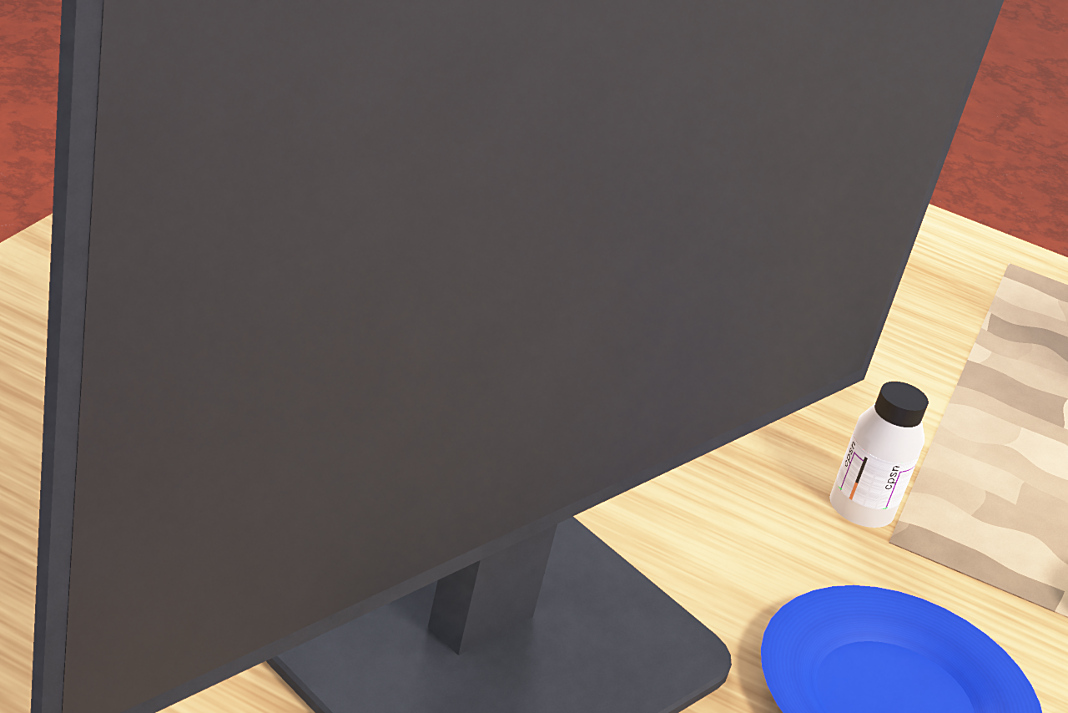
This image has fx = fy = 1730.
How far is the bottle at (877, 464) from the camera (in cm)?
109.9
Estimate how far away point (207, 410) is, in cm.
64.9
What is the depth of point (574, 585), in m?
0.97
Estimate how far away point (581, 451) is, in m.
0.86
